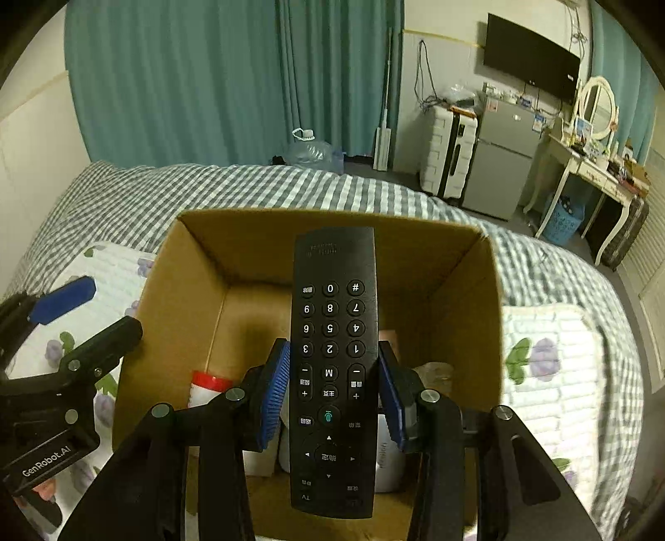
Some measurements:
Q1. Which is the far one, the spot at (306, 64) or the open cardboard box at (258, 241)?
A1. The spot at (306, 64)

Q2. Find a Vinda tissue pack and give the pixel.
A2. No Vinda tissue pack in view

Q3. Work out how far the black remote control at (333, 366) is from the spot at (390, 261).
A3. 10.9 cm

